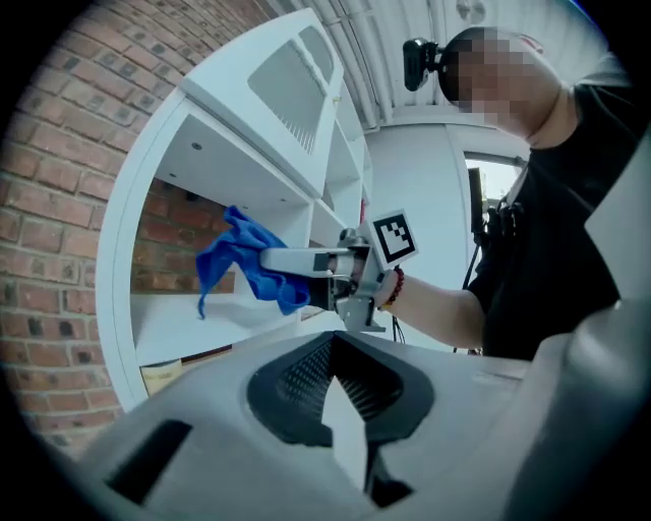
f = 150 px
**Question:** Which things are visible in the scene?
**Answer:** A brick wall, a white cabinet, a blue cloth, a hand-held gripper with a black-and-white marker, and a person in a black shirt are visible.

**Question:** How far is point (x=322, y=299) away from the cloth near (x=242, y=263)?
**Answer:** 109 mm or so.

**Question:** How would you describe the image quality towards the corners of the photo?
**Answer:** The corners are dark and the view is visibly curved, as with a fisheye lens.

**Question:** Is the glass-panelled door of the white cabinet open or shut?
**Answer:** It appears shut.

